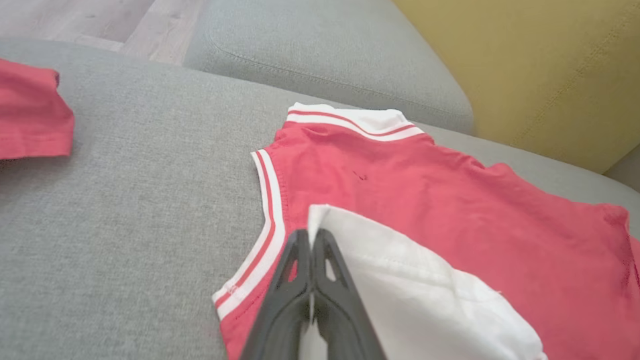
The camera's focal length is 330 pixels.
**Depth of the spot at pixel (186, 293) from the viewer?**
The spot at pixel (186, 293) sits about 180mm away.

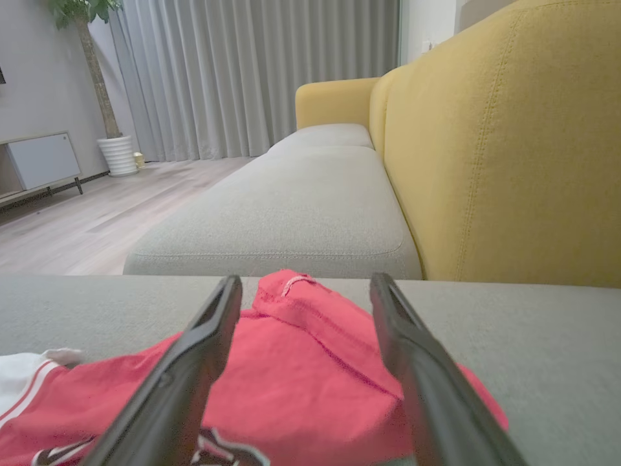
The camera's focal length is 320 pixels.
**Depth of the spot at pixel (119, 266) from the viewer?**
The spot at pixel (119, 266) sits about 1290mm away.

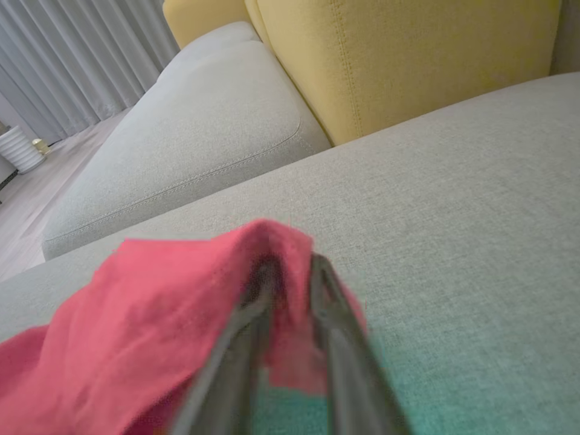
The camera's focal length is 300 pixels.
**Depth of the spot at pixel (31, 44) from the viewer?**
The spot at pixel (31, 44) sits about 2953mm away.

